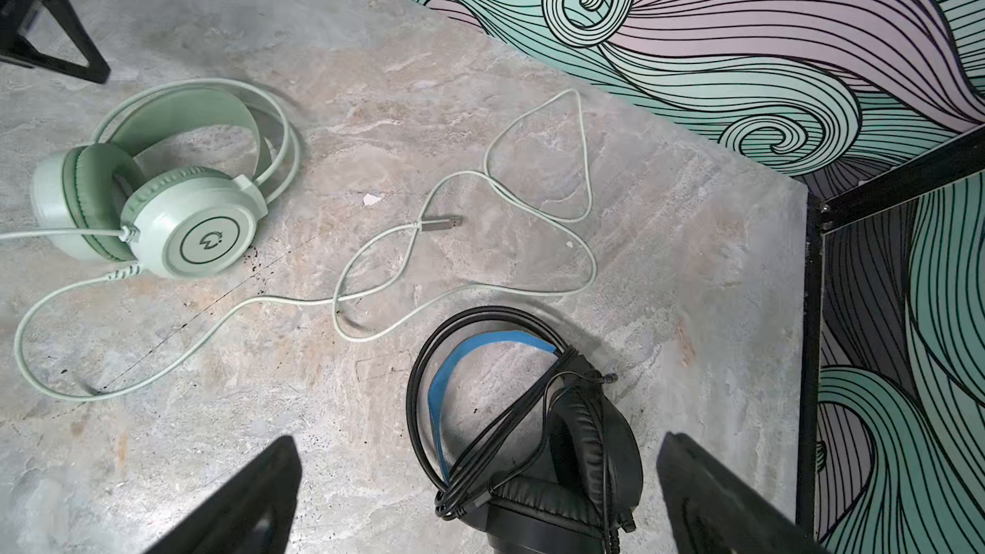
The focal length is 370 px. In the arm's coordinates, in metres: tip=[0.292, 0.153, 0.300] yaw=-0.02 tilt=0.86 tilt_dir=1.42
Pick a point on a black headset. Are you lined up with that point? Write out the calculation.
Black headset: at (598, 444)
Where the gripper would land if lowered straight down: (432, 419)
Gap right in the image ≈ 0.128 m
Gap up in the image ≈ -0.015 m
Image right, in the arm's axes = (cos(yaw), sin(yaw)) = (cos(-0.02), sin(-0.02)) = (1.000, -0.020)
Image up, in the arm's axes = (-sin(yaw), cos(yaw)) = (0.020, 1.000)
Move = gap right · image right + gap up · image up = 0.128 · (1.000, -0.020) + (-0.015) · (0.020, 1.000) = (0.128, -0.018) m
Target = tip + move = (0.292, 0.153) + (0.128, -0.018) = (0.420, 0.135) m
Length of the move = √(0.128² + (-0.018)²) = 0.129 m
Lined up (within 0.02 m)? 0.129 ≥ 0.02, so no
